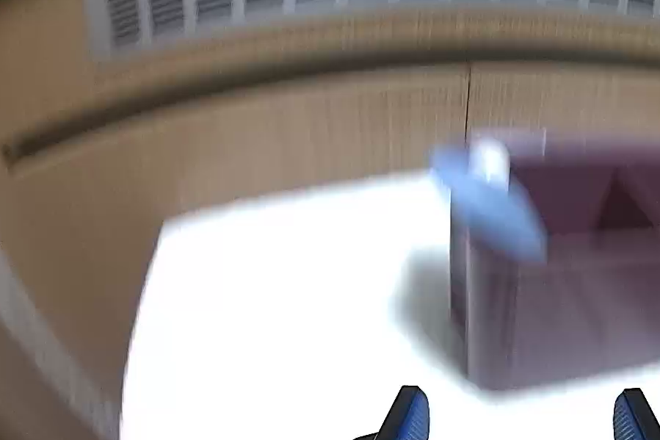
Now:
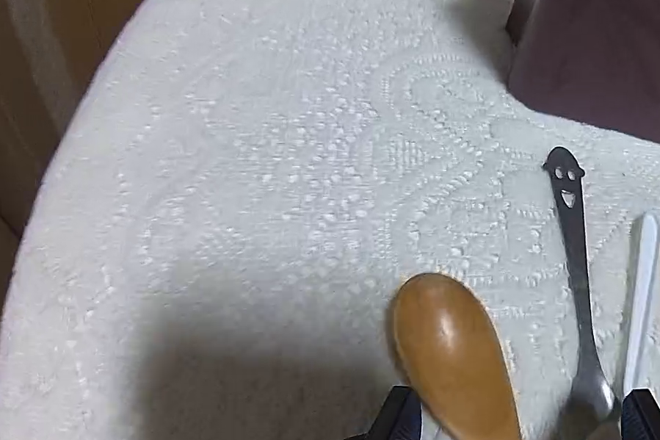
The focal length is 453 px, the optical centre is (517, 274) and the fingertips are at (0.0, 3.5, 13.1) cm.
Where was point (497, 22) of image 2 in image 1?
[442, 310]
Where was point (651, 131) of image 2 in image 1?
[606, 357]
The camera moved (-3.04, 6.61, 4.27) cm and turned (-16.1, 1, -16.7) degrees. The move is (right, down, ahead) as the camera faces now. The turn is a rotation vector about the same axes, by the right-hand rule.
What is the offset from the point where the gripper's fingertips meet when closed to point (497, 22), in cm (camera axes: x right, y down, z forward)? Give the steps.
Match in image 1: (442, 310)
Lens distortion: too large to triangulate
Depth ≈ 22.2 cm
Right of the camera ≈ -1.1 cm
Down from the camera ≈ -13.9 cm
From the fingertips = (right, down, depth) - fingertips = (-1.1, -13.9, 22.2) - (0.0, 3.5, 13.1) = (-1.1, -17.4, 9.1) cm
Would closing now pinch that exact spot? no
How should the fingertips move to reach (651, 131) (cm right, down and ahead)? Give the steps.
Match in image 1: (606, 357)
Lens distortion: too large to triangulate
Depth ≈ 20.8 cm
Right of the camera ≈ 6.6 cm
Down from the camera ≈ -7.1 cm
From the fingertips = (right, down, depth) - fingertips = (6.6, -7.1, 20.8) - (0.0, 3.5, 13.1) = (6.6, -10.6, 7.7) cm
Would closing now pinch that exact spot? no
